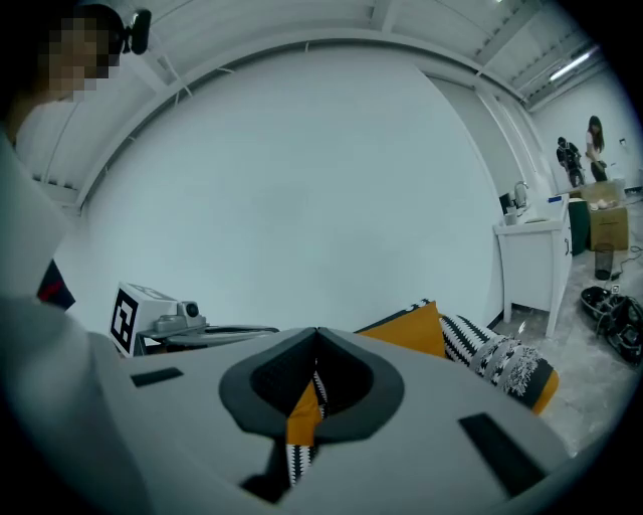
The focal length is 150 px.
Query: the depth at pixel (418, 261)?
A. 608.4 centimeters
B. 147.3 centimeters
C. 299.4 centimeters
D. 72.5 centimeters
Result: D
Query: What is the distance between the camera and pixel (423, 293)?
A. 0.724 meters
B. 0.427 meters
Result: A
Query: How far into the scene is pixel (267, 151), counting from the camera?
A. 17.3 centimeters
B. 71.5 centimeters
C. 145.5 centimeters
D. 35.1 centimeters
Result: B
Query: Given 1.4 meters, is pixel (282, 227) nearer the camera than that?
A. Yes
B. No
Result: A
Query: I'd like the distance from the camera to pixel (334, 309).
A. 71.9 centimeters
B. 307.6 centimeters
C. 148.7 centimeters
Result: A
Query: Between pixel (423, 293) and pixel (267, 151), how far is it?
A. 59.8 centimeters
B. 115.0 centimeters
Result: B
